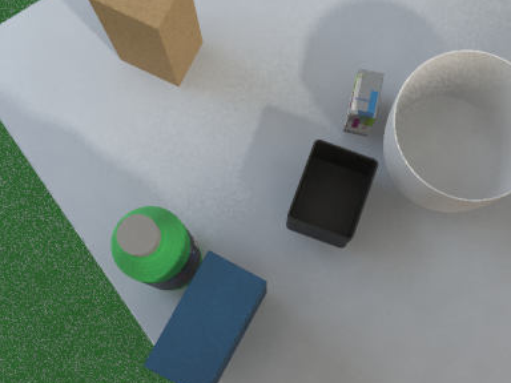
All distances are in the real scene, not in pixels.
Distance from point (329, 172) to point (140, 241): 24.0cm
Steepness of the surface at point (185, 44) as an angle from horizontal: 90°
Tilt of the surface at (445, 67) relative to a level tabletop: 88°
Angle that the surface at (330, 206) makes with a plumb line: 90°
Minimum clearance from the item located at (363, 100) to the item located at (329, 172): 3.4cm
